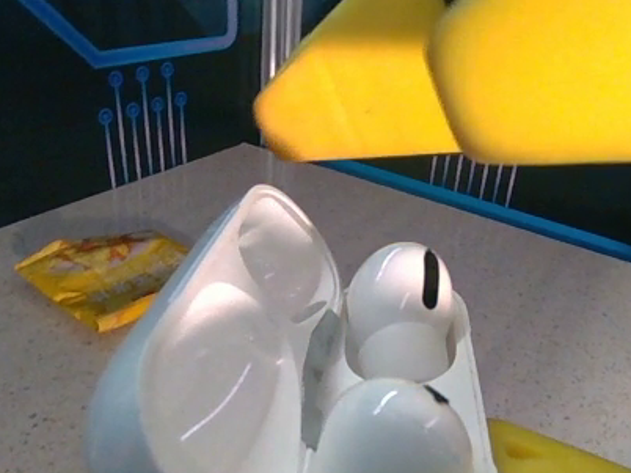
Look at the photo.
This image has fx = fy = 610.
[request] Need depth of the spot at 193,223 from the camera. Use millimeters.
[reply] About 670mm from the camera.
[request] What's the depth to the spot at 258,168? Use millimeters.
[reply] 820mm.
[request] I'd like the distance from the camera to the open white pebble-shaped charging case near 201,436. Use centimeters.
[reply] It's roughly 5.1cm from the lens.
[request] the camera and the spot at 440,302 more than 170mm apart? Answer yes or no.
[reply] No.
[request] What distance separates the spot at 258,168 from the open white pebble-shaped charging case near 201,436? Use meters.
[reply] Roughly 0.778m.
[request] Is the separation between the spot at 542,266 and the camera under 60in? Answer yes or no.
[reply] Yes.
